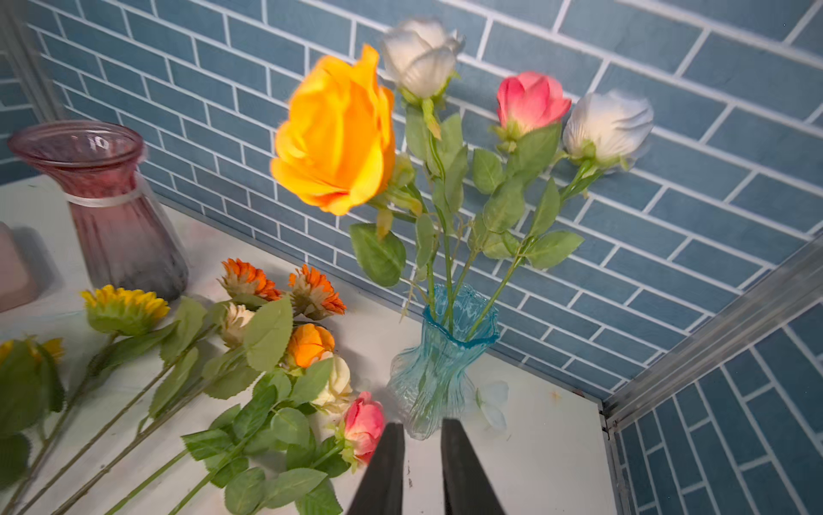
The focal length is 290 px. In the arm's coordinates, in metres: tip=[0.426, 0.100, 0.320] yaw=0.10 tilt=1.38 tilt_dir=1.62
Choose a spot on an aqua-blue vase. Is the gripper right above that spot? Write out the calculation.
Aqua-blue vase: pixel (440, 371)
Where the gripper would land: below the image
Offset right in the image ≈ 0.070 m
Offset up in the image ≈ 0.139 m
Image right, in the arm's axes = (cos(yaw), sin(yaw)) = (cos(0.10), sin(0.10)) = (0.995, 0.100)
Image up, in the arm's axes = (-sin(yaw), cos(yaw)) = (-0.100, 0.995)
Move = offset right × image right + offset up × image up = 0.070 × (0.995, 0.100) + 0.139 × (-0.100, 0.995) = (0.056, 0.145) m
New position = tip + move = (0.426, 0.100) + (0.056, 0.145) = (0.482, 0.245) m
Length of the move = √(0.056² + 0.145²) = 0.155 m
Lined up (within 0.02 m)? 0.155 ≥ 0.02, so no
